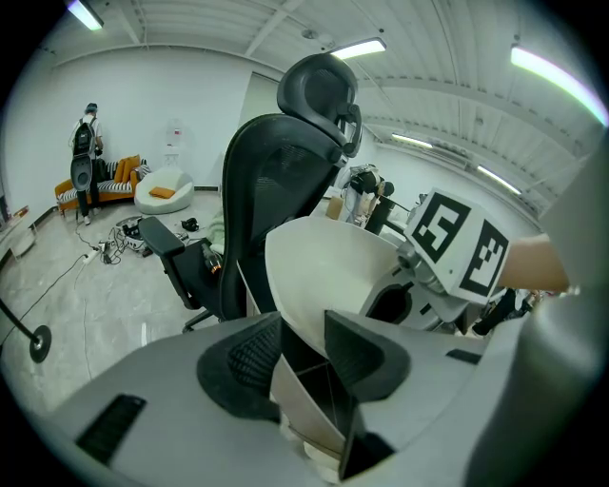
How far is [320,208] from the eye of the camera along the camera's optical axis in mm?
3399

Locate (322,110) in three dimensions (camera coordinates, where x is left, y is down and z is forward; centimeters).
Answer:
(-3.9, -27.2, 23.4)

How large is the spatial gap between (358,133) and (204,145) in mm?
3017

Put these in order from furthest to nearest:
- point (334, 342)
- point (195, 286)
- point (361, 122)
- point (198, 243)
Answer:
point (198, 243) > point (195, 286) > point (361, 122) > point (334, 342)

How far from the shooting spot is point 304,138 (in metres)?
0.19

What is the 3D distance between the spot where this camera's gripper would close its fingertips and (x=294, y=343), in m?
0.10

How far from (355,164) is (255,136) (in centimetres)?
520.8

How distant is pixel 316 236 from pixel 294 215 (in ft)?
1.12

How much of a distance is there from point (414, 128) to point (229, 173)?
14.651 feet

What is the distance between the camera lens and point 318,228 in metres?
0.26

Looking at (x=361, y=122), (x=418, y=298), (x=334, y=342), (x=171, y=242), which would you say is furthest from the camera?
(x=171, y=242)

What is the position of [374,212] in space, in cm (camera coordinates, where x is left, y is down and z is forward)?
(-22.3, -9.2, 41.6)

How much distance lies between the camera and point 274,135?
15.0 cm

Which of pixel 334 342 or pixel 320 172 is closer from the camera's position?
pixel 334 342

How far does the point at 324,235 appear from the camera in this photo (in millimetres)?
263

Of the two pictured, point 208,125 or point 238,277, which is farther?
point 208,125

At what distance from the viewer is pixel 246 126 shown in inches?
5.06

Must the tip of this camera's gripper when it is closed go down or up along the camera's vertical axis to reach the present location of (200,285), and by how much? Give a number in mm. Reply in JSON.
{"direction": "down", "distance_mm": 129}

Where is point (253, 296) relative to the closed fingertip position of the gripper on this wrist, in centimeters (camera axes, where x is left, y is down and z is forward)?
(8.6, 3.3, 10.2)

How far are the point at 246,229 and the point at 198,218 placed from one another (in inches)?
78.32

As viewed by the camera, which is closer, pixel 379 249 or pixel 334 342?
pixel 334 342

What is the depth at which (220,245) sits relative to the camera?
0.65 m

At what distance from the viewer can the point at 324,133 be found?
225 millimetres

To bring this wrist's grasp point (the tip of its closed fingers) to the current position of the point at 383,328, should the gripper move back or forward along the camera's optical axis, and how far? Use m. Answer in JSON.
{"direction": "back", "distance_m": 0.050}

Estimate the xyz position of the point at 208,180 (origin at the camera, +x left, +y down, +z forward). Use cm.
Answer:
(189.7, -124.4, 245.1)

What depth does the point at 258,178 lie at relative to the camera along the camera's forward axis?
0.18 m

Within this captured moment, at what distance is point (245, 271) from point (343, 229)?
22.3 centimetres
